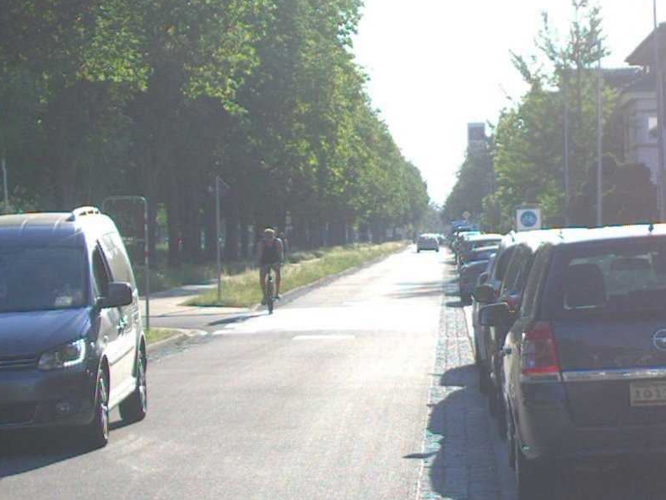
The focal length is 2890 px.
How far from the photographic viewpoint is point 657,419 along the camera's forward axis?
53.6 ft

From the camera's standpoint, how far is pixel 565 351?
54.1 ft

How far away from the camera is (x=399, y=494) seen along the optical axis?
1825 cm

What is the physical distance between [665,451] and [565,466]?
0.74m

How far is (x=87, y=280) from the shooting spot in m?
24.4

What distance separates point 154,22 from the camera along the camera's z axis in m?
45.6

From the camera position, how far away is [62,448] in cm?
2237

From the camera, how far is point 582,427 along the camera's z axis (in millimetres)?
16308

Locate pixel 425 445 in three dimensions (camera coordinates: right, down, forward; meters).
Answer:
(0.70, 1.48, 22.01)

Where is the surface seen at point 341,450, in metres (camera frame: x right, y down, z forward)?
(0.06, 1.49, 21.69)

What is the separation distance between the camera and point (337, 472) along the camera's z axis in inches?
775

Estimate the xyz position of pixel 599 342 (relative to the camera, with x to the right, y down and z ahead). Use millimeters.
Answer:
(1515, 523, 16370)

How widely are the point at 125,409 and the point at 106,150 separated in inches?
2226

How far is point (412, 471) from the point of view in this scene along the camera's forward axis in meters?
19.6

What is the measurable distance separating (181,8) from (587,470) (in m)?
29.3

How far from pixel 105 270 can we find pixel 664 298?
9009mm
